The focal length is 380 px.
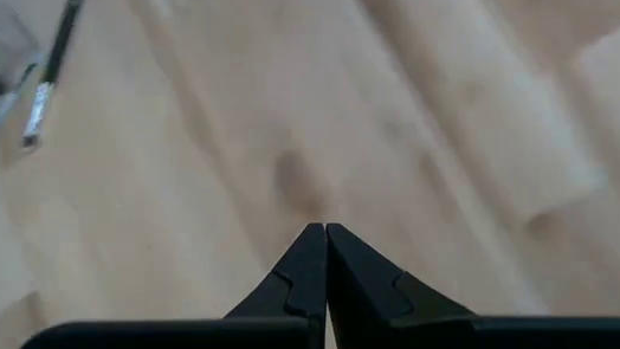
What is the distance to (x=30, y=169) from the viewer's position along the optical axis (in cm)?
20.5

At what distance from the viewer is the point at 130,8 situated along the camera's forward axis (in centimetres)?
19.7

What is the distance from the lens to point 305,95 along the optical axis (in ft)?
0.575

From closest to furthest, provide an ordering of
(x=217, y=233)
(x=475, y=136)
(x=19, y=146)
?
1. (x=475, y=136)
2. (x=217, y=233)
3. (x=19, y=146)

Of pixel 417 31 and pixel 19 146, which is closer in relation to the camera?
pixel 417 31

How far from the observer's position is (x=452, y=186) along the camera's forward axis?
0.160m

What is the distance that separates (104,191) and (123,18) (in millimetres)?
92

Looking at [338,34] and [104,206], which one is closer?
[338,34]

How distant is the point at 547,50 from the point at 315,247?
0.440 ft

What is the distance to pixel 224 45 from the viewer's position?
0.185 meters

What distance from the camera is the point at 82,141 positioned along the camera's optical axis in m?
0.199

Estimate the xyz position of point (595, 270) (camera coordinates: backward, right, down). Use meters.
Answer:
(-0.148, 0.108, 0.036)

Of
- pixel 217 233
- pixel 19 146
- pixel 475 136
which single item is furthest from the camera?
pixel 19 146

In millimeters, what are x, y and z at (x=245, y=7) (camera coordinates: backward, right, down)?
(-184, -31, -81)

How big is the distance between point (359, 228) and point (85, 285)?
0.145m

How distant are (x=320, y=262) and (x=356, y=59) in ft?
0.384

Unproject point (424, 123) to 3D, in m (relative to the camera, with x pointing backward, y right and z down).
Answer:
(-0.164, 0.048, -0.022)

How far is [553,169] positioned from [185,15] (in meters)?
0.181

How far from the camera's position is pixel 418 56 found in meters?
0.166

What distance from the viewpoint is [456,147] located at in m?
0.161

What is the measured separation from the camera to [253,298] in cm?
6.3

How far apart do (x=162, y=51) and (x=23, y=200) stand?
0.380ft
